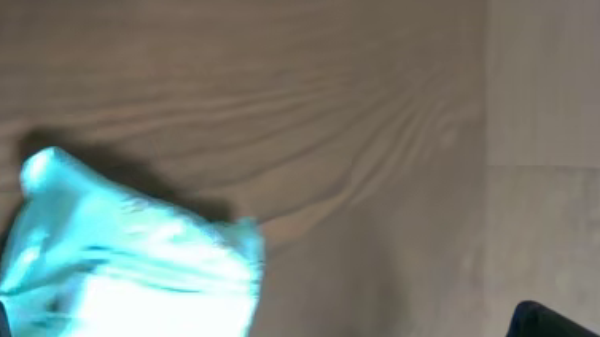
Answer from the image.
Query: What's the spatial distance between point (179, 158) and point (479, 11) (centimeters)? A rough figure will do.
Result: 59 cm
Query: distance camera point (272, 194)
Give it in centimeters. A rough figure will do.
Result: 27 cm
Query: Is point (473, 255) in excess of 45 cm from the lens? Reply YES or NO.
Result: YES
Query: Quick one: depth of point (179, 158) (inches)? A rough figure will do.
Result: 8 in
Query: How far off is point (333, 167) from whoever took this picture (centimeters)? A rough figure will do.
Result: 33 cm
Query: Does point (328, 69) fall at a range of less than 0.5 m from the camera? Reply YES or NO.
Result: YES
